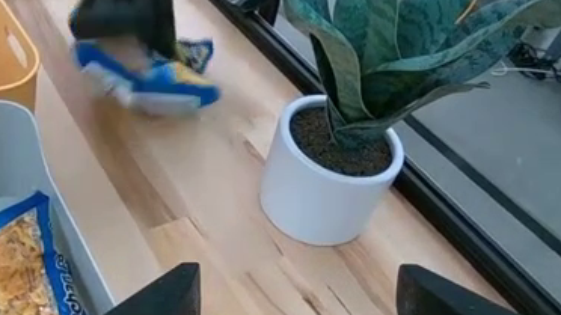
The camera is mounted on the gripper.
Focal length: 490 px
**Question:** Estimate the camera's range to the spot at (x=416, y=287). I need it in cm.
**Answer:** Roughly 9.4 cm

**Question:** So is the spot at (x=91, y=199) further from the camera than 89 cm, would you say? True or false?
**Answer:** False

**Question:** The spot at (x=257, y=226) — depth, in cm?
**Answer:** Roughly 38.8 cm

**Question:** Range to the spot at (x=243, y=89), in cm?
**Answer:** Roughly 52.4 cm

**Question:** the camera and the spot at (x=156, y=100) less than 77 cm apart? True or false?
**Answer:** True

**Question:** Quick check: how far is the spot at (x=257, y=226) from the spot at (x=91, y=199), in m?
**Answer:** Roughly 0.131 m

